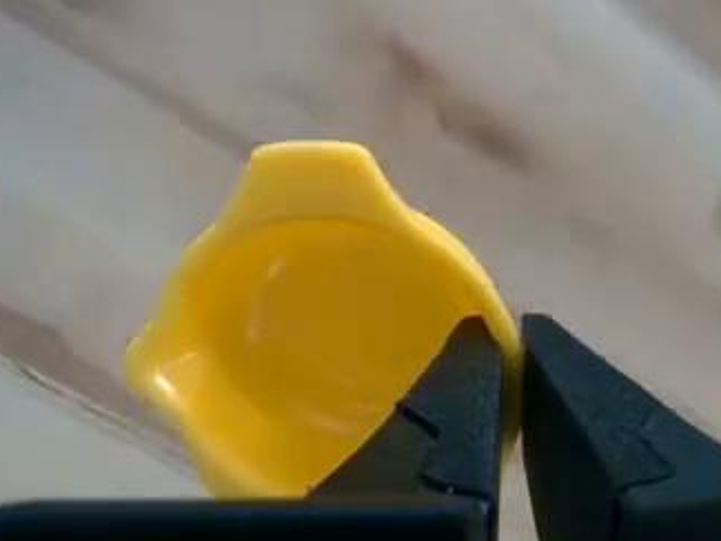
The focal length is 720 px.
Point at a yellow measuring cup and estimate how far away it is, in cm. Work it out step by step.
Pixel: (302, 315)
Edges: (172, 420), (429, 220)
Size in the image = √((429 - 172)² + (420 - 220)²) = 326 px
True size ≈ 5.0 cm
Distance = focal length × true size / size in the image = 720 × 5.0 / 326 = 11.0 cm
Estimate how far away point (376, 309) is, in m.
0.114
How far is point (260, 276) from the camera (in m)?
0.112
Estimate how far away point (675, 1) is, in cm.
20.6
